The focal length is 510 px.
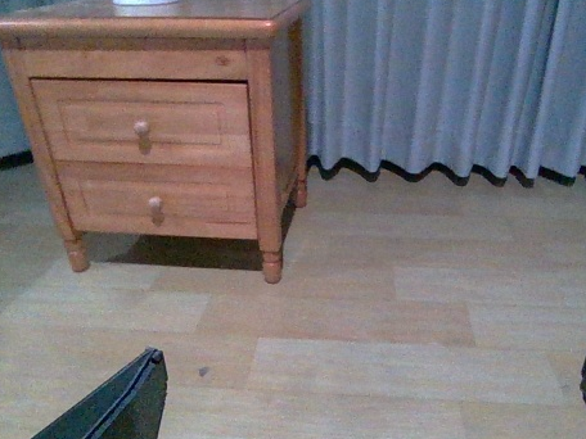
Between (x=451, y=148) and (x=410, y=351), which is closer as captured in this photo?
(x=410, y=351)

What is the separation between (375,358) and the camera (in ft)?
2.79

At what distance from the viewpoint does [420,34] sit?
1044 millimetres

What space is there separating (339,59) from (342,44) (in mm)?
31

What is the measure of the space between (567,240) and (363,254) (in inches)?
19.42

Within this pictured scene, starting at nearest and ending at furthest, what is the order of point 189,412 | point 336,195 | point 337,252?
1. point 189,412
2. point 337,252
3. point 336,195

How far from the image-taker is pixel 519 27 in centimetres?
100.6

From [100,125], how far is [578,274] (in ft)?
3.22

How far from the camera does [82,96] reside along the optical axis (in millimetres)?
869

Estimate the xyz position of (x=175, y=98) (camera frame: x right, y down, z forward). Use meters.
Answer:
(-0.187, -0.194, 0.849)

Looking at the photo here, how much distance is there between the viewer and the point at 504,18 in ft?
3.30

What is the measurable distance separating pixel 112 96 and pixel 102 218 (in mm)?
218

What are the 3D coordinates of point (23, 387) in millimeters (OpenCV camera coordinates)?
(-420, 263, 809)

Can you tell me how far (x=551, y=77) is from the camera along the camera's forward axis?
1.00 m

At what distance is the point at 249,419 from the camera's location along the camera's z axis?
0.74m

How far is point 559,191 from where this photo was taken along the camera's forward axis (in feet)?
4.35

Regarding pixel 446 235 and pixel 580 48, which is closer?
pixel 580 48

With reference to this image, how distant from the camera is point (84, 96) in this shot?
86.9cm

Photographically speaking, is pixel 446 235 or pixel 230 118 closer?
pixel 230 118

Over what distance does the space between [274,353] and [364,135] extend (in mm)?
556

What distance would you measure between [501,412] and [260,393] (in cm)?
37.0

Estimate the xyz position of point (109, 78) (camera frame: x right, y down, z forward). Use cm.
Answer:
(-29.2, -22.4, 85.5)

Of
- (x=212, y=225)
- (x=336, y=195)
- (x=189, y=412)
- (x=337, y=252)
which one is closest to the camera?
(x=189, y=412)
